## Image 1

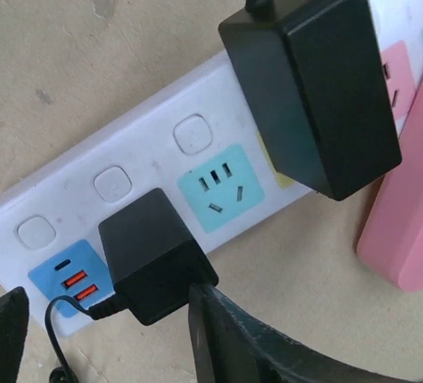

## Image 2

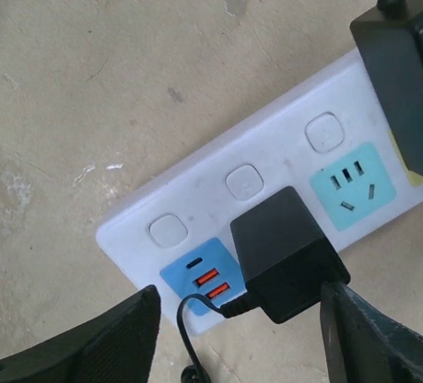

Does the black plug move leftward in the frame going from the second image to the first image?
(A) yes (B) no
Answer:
A
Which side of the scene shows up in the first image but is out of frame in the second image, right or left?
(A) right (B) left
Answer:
A
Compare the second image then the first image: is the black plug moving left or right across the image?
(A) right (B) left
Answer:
B
